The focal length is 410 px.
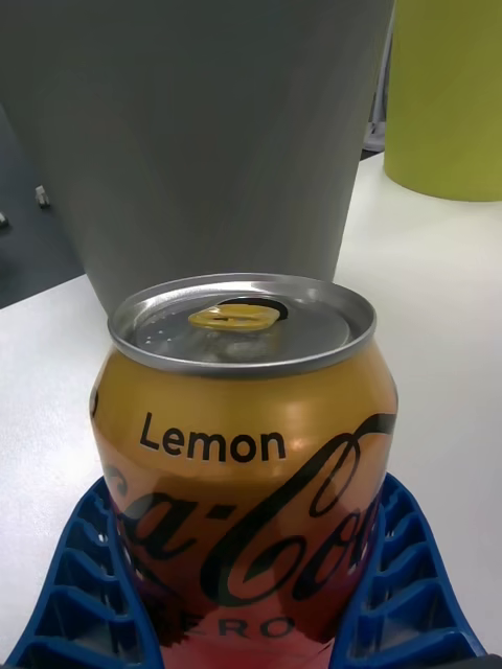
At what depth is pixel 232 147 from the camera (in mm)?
153

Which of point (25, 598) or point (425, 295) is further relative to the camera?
point (425, 295)

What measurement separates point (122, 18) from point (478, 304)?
25.7 centimetres

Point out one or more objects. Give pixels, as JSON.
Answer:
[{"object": "can", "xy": [246, 460]}]

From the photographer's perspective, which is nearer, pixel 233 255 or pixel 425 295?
pixel 233 255

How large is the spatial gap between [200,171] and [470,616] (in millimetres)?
189

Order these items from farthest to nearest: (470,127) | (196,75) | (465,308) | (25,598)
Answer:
(470,127), (465,308), (25,598), (196,75)

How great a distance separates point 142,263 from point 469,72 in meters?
0.31

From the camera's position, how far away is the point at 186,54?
128mm

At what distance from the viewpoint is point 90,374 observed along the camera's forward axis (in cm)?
24.6

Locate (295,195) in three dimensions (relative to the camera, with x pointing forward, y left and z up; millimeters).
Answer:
(181, -20, 62)

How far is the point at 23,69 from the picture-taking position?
0.453 ft

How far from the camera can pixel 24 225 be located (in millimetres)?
1973

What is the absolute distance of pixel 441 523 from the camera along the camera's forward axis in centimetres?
16.9

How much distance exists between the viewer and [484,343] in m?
0.25

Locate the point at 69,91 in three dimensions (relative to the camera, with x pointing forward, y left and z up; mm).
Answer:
(138, 61, 83)

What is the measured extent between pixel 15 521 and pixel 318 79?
221 millimetres

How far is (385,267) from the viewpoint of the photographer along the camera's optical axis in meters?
0.31
